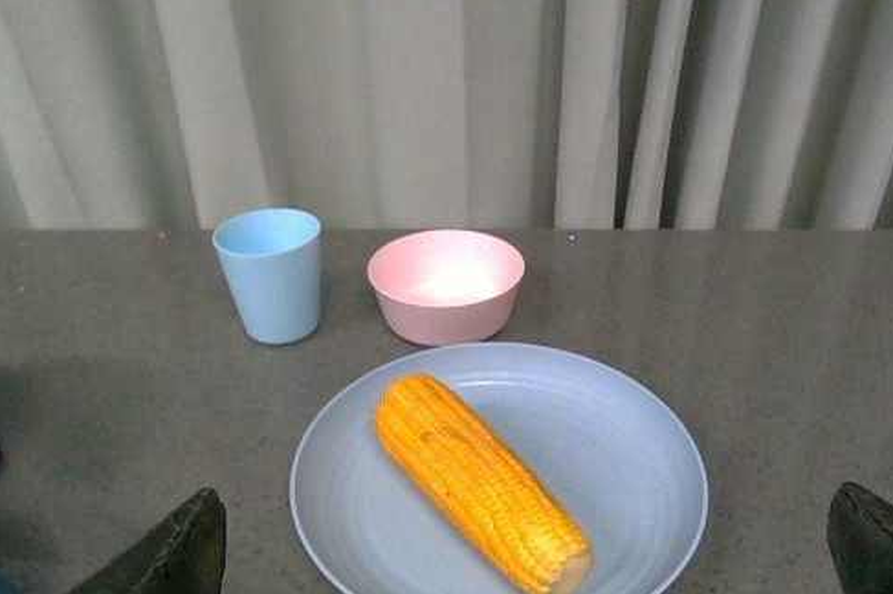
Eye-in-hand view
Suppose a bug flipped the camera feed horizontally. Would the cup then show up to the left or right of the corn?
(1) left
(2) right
2
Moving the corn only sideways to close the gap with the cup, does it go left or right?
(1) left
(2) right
1
